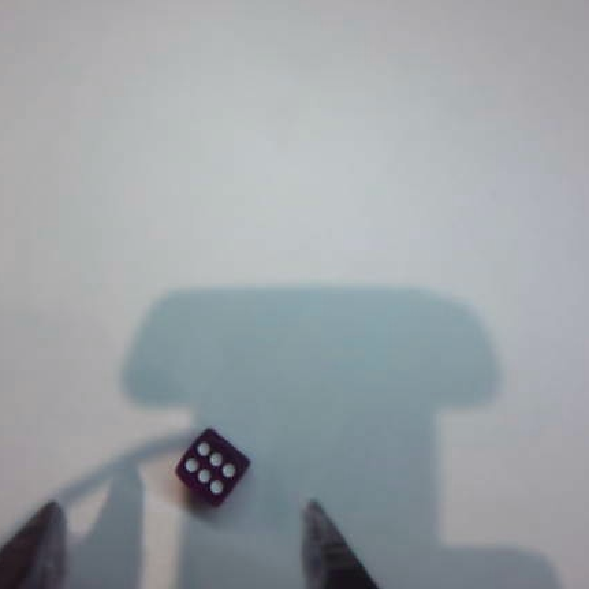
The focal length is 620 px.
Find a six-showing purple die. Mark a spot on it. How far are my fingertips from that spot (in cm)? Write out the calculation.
Where the fingertips would meet: pixel (183, 501), depth ≈ 9.6 cm
Six-showing purple die: pixel (211, 466), depth ≈ 12.7 cm
Forward = object depth - fingertip depth = 12.7 - 9.6 = 3.1 cm
Right of the fingertips ≈ 0.3 cm
Down from the fingertips ≈ 0.5 cm
Distance = √(forward² + right² + down²) = √(3.1² + 0.3² + 0.5²) = 3.2 cm
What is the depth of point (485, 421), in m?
0.139
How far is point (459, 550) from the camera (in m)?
0.132
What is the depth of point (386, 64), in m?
0.167
